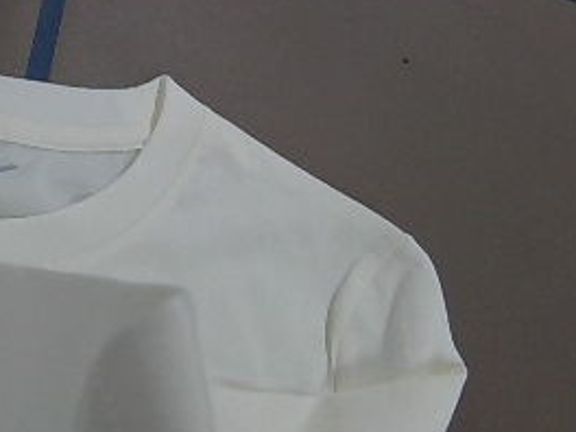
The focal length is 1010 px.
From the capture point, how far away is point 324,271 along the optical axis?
0.49m

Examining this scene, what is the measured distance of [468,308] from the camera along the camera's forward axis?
1.742ft

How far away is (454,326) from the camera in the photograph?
52.4 centimetres

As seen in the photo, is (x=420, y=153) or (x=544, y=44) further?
(x=544, y=44)

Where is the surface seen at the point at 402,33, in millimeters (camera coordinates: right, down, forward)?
(60, -96, 546)

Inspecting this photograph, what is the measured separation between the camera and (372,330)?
0.49 meters

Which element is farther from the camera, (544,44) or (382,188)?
(544,44)

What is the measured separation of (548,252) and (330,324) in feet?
0.49

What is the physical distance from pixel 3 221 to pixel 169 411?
0.23 metres

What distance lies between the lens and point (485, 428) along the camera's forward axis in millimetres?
521

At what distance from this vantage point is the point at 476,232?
0.54 metres

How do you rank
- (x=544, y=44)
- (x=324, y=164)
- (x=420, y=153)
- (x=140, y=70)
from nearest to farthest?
(x=140, y=70) → (x=324, y=164) → (x=420, y=153) → (x=544, y=44)

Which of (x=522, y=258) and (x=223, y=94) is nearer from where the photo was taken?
(x=223, y=94)

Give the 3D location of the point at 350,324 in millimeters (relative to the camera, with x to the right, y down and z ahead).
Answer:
(29, 51, 489)

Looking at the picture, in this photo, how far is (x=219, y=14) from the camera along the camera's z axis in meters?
0.48

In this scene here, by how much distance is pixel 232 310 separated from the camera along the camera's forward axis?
45.5cm

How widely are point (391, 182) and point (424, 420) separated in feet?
0.38

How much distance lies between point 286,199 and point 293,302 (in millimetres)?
49

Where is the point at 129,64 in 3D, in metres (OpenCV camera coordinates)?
(-0.071, -0.068, 0.451)

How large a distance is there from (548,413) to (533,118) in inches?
6.32

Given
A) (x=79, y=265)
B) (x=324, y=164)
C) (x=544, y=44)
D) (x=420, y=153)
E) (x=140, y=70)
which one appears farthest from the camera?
(x=544, y=44)

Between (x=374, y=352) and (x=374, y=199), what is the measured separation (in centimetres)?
7.6

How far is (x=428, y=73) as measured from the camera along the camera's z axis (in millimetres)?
550
